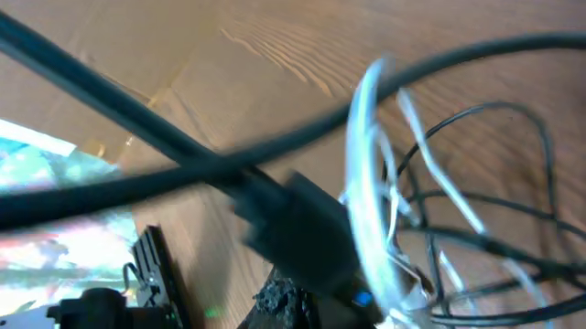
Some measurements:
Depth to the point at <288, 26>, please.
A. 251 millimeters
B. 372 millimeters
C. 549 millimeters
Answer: C. 549 millimeters
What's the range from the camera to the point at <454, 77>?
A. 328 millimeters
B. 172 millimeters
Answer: A. 328 millimeters
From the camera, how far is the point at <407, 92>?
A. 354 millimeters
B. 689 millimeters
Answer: A. 354 millimeters
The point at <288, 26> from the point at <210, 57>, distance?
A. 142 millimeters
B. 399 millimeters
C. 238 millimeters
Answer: C. 238 millimeters
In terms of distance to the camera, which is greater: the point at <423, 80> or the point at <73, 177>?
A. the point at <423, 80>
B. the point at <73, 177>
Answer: B. the point at <73, 177>
